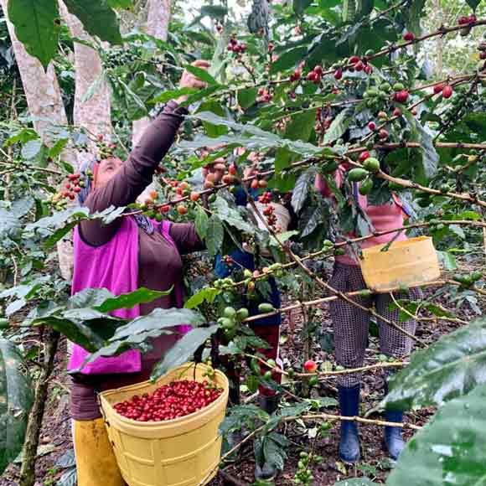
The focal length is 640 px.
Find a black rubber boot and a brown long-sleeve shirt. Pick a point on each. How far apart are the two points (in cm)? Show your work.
Black rubber boot: at (269, 410), depth ≈ 293.6 cm
Brown long-sleeve shirt: at (149, 250), depth ≈ 252.5 cm
Difference across the image ≈ 88.2 cm
Depth difference = 293.6 − 252.5 = 41.1 cm
Straight-line distance = √(difference across the image² + depth difference²) = √(88.2² + 41.1²) = 97.3 cm
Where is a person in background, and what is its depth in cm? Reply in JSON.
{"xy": [260, 324], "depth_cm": 291.7}
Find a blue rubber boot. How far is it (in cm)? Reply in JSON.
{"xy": [349, 426], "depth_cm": 283.7}
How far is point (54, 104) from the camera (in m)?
3.277
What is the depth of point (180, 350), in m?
1.599
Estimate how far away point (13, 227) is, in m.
2.013
